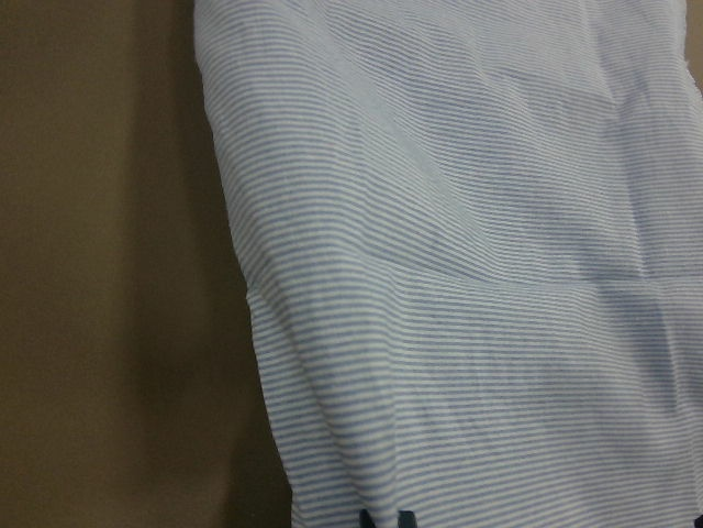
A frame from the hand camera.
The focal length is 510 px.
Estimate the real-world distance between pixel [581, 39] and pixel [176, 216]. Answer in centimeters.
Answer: approx 27.5 cm
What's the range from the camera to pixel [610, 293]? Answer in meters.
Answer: Pixel [610, 293] sits about 0.267 m away.
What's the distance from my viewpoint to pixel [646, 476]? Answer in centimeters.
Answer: Roughly 24.2 cm.
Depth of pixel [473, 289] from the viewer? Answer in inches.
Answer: I'd say 8.6 in.
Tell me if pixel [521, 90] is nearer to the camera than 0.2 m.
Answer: No.
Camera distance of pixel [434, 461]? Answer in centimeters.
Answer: 18.5 cm, roughly.
